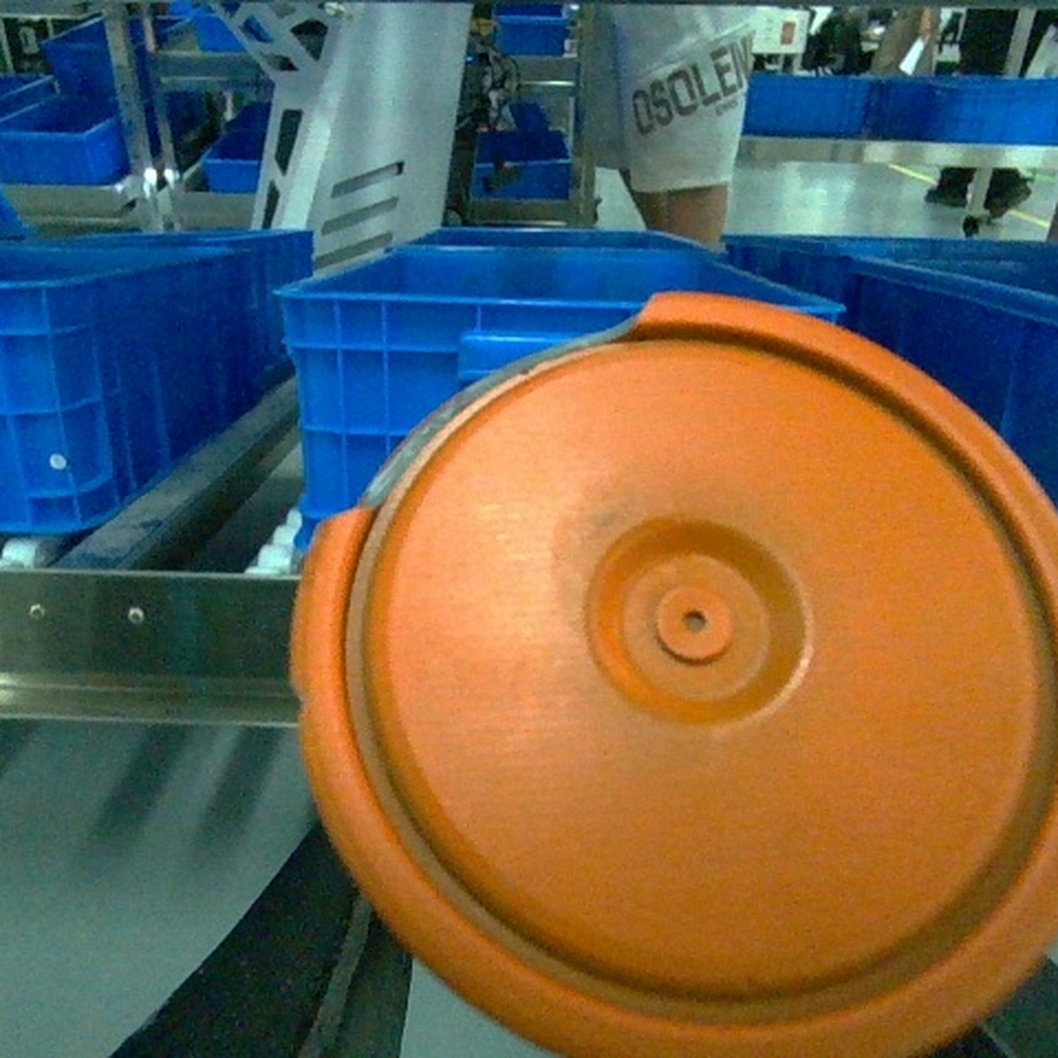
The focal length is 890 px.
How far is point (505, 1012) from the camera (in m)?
0.068
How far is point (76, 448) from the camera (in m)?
0.573
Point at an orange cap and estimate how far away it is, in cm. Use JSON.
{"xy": [706, 671], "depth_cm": 6.9}
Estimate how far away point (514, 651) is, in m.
0.069
